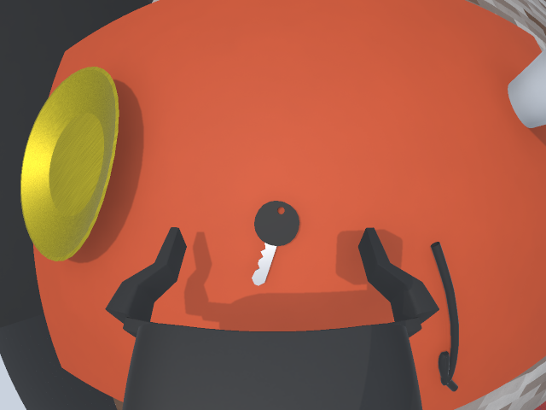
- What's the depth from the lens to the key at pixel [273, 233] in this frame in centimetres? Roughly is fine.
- Depth: 12 cm.
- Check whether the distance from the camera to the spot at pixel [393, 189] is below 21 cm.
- Yes
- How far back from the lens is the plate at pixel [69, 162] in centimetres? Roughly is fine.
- Around 15 cm.
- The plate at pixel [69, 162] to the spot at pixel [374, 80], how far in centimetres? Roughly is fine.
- That's roughly 25 cm.
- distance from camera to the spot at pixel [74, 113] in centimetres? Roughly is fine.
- That's 15 cm.
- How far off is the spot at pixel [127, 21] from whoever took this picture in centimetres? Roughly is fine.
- 15 cm, roughly.
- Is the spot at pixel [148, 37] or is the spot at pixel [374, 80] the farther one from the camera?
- The spot at pixel [148, 37], I'd say.
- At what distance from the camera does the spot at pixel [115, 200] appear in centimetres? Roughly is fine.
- It's about 14 cm away.
